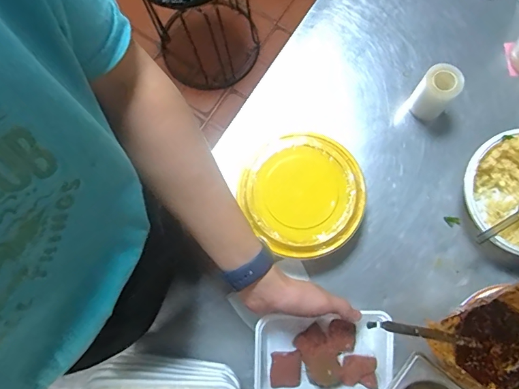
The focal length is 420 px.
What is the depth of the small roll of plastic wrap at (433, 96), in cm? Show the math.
Opposite edges: (457, 67), (413, 115)
Physical size ≈ 9.4 cm
Size in the image = sqrt((457 - 413)^2 + (115 - 67)^2) = 65 px
Distance = focal length * physical size / size in the image = 420 * 9.4 / 65 = 60.7 cm
